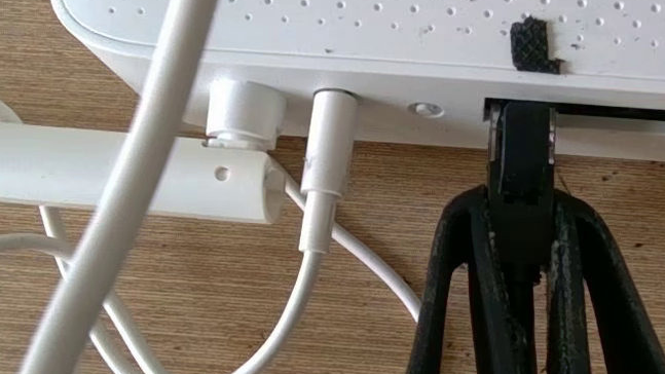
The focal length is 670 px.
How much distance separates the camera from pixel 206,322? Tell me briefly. Estimated at 0.163 meters.
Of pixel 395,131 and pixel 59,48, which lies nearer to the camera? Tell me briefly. Should be pixel 395,131.
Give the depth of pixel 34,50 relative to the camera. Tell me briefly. It's about 0.189 meters away.
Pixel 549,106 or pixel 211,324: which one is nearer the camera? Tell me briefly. That would be pixel 549,106.
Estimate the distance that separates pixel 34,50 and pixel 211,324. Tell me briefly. approx 0.085 meters
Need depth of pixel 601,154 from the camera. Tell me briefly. 0.147 meters or so.
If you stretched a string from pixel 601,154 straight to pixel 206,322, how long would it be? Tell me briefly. That's roughly 0.101 meters.
